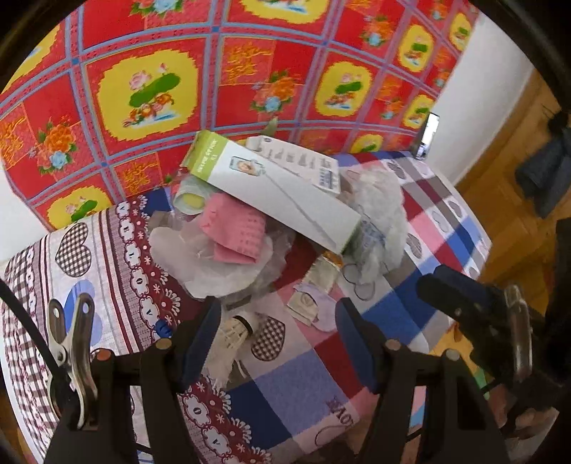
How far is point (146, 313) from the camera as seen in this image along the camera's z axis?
20.4cm

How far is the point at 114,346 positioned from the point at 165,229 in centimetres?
14.8

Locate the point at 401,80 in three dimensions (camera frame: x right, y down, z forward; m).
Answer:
(0.254, -0.331, 0.297)

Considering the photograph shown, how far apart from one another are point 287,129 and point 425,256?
328 millimetres

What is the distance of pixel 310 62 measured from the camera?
0.22m

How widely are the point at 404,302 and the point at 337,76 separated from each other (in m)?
0.36

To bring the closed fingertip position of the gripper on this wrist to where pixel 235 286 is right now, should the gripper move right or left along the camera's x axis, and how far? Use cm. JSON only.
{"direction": "left", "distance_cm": 4.2}

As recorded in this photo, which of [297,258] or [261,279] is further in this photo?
[297,258]

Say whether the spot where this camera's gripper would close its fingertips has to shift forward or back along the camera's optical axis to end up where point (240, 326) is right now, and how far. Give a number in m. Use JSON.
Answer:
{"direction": "forward", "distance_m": 0.064}

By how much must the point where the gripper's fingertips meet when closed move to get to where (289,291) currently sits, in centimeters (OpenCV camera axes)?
(1.6, 2.1, 12.4)

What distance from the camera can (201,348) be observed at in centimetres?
8.9

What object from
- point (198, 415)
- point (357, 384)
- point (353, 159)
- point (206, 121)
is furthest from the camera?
point (353, 159)

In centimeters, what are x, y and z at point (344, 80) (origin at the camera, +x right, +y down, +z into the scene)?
(10.8, -26.3, 26.7)

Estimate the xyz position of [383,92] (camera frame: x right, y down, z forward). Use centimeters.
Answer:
(21.0, -29.7, 31.6)

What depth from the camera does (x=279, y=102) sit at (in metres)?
0.27

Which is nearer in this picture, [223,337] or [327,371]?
[223,337]

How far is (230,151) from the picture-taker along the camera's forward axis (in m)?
0.21

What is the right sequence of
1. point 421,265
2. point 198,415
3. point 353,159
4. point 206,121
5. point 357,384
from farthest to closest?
point 353,159, point 421,265, point 206,121, point 357,384, point 198,415

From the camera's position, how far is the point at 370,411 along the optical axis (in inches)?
7.33

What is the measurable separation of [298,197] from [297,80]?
0.596 ft

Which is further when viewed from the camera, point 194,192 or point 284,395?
point 194,192

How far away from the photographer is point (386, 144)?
0.48m

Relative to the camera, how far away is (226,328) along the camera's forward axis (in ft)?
0.61

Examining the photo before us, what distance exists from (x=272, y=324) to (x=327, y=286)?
0.275 ft

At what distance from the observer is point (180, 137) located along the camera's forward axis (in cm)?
24.3

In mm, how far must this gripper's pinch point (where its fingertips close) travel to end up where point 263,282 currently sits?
96

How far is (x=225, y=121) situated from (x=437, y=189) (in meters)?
0.56
